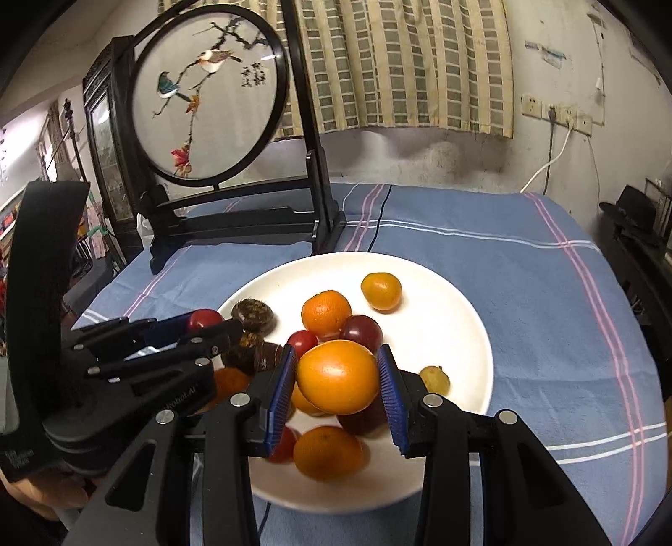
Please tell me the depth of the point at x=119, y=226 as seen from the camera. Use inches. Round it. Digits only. 51
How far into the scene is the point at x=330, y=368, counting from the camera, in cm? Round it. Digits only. 10
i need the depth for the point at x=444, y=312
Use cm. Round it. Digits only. 23
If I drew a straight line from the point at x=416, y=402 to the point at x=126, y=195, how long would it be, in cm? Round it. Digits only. 177
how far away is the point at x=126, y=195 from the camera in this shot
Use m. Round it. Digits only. 1.11
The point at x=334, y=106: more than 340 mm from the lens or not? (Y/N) Y.
